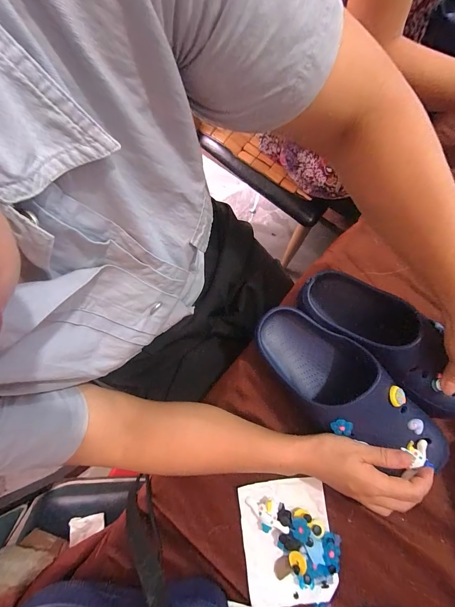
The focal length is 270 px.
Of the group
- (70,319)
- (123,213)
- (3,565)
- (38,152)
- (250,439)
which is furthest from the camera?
(3,565)

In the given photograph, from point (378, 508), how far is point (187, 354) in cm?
32.5

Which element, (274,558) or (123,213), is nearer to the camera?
(123,213)

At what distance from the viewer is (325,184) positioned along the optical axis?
593 millimetres

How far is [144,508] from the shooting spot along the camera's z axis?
0.36 meters

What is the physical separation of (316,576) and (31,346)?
0.43 metres

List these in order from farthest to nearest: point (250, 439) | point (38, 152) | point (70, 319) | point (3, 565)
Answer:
point (3, 565) → point (250, 439) → point (70, 319) → point (38, 152)

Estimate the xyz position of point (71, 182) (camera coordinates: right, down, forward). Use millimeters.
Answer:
(-93, -71, 169)

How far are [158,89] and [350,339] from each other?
32.0 cm

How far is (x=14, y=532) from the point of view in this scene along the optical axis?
18.47 inches

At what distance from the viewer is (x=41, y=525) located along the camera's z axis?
20.00 inches

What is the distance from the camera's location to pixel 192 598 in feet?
0.99

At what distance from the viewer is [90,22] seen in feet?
0.44

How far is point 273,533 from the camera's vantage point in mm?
339

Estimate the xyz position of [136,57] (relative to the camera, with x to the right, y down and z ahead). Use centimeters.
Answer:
(-4.7, -12.7, 15.1)

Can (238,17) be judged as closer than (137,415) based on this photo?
Yes

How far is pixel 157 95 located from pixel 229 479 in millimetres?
421

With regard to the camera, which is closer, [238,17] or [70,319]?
[238,17]

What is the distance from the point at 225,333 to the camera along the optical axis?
0.47m

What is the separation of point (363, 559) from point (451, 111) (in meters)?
0.65

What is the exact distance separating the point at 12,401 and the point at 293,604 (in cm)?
41.7

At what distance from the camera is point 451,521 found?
0.33m

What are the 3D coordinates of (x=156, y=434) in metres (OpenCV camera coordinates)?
(-0.089, 0.168, 0.330)
